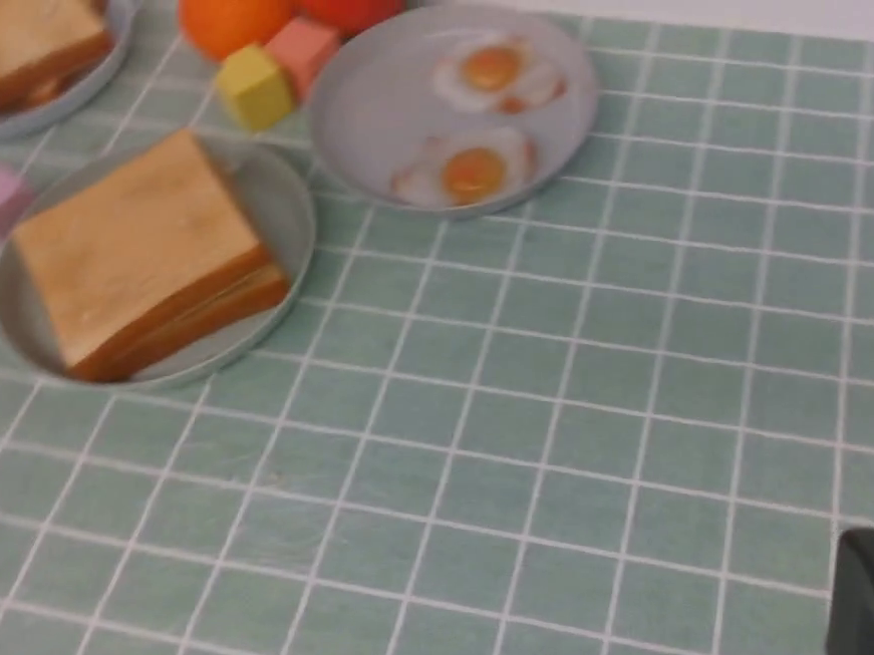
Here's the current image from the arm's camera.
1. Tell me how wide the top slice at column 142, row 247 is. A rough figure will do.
approx. 116 millimeters
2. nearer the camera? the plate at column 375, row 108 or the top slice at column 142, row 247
the top slice
